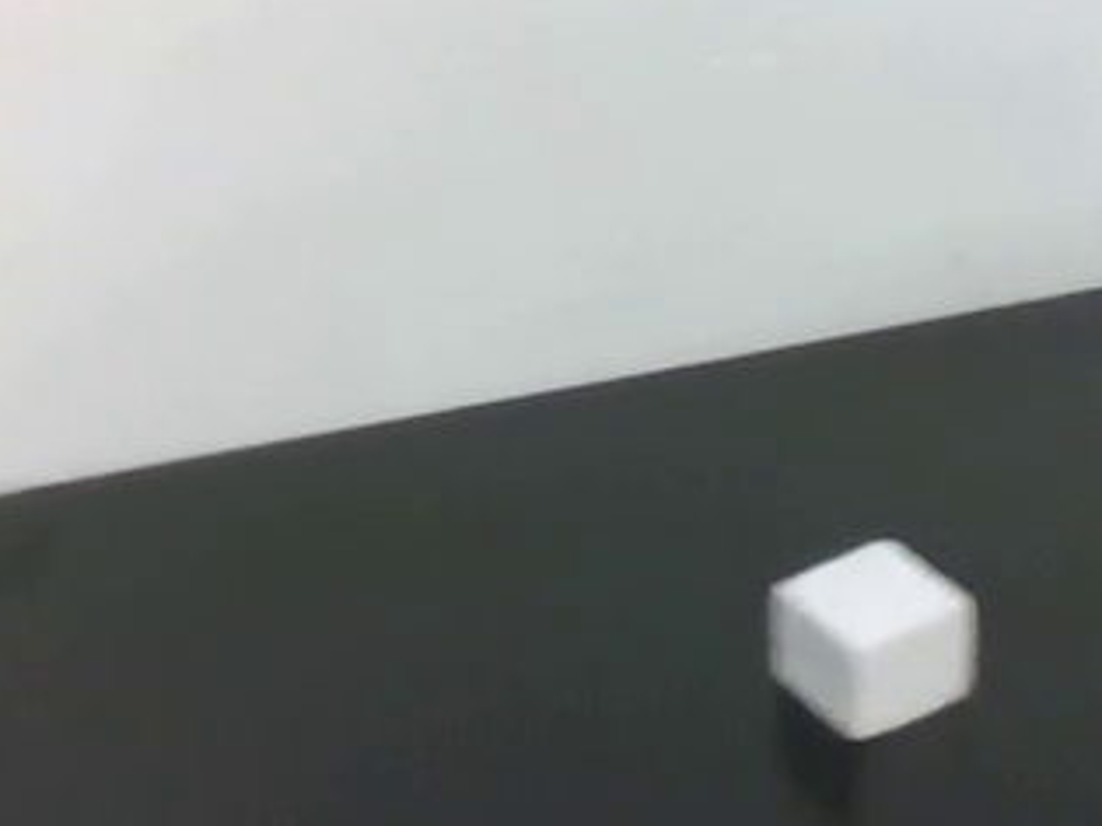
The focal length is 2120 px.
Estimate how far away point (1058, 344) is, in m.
0.69
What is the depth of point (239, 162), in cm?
61.9
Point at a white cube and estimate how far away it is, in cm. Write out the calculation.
Location: (872, 638)
Edges: (777, 681), (970, 598)
Span in the image = √((970 − 777)² + (681 − 598)²) = 210 px
Physical span ≈ 5.3 cm
Distance = focal length × physical span ÷ span in the image = 2120 × 5.3 ÷ 210 = 53.5 cm
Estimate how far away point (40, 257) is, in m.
0.61
